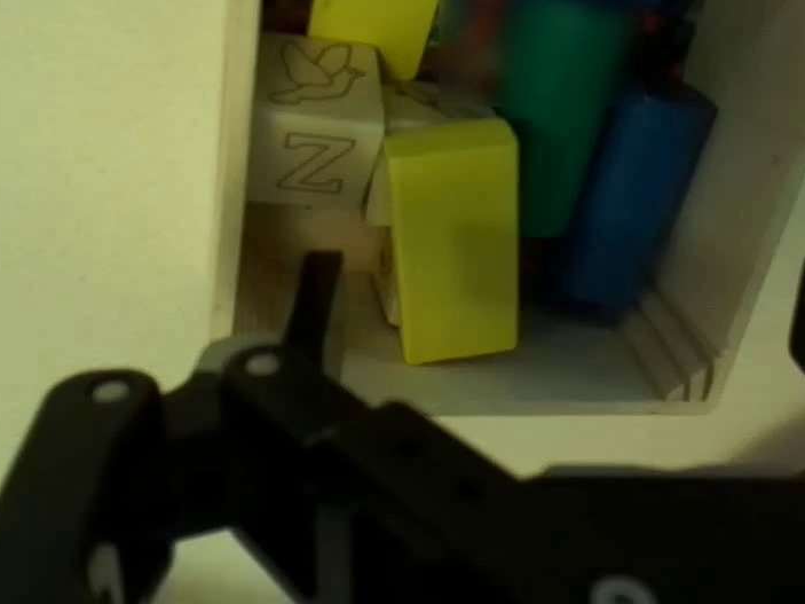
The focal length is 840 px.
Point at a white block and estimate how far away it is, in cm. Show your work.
Location: (320, 97)
Edge pixels: (311, 204), (324, 40)
Size in pixels = √((324 − 311)² + (204 − 40)²) = 165 px
Real size ≈ 4.0 cm
Distance from the camera = focal length × real size ÷ size in pixels = 840 × 4.0 ÷ 165 = 20.4 cm
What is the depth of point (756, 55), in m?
0.206
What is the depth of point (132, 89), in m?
0.212
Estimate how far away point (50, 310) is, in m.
0.235
